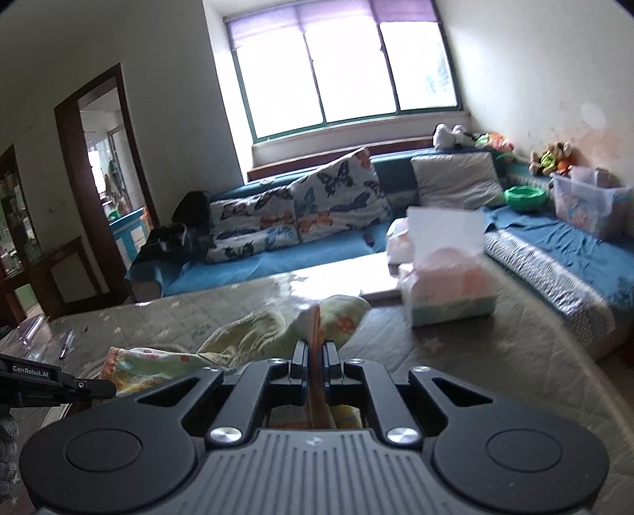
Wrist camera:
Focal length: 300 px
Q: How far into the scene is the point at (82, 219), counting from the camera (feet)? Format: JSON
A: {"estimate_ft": 6.9}
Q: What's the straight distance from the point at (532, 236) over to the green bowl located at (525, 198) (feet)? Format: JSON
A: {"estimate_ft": 1.1}
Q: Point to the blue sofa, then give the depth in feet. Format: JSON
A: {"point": [273, 265], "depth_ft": 5.0}
